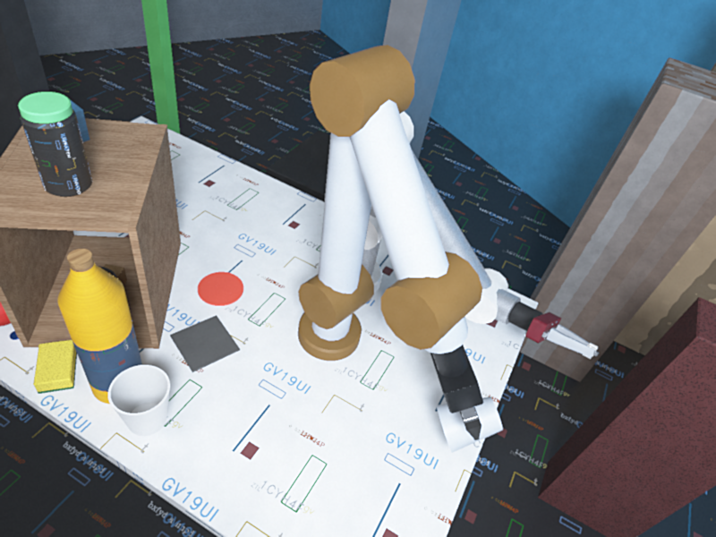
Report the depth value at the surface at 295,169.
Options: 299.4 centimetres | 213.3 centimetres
213.3 centimetres
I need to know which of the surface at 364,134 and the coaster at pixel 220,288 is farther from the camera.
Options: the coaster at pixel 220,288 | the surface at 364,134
the coaster at pixel 220,288
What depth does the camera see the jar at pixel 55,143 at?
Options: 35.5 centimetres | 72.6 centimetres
72.6 centimetres
